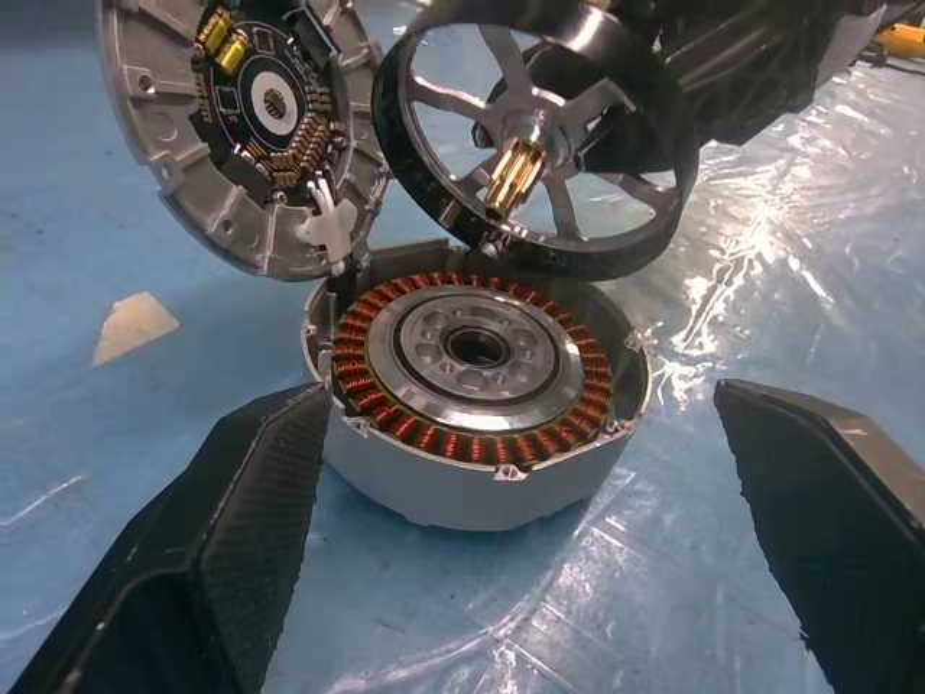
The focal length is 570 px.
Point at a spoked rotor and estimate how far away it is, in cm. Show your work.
Pixel: (535, 146)
Opposite edges: (377, 130), (697, 146)
Size in the image = √((697 - 377)² + (146 - 130)²) = 320 px
Physical size ≈ 8.6 cm
Distance from the camera = focal length · physical size / size in the image = 570 · 8.6 / 320 = 15.3 cm
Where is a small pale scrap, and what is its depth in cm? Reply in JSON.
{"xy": [130, 327], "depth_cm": 18.3}
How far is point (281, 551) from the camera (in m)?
0.081
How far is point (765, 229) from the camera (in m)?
0.316
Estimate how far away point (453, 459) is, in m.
0.127
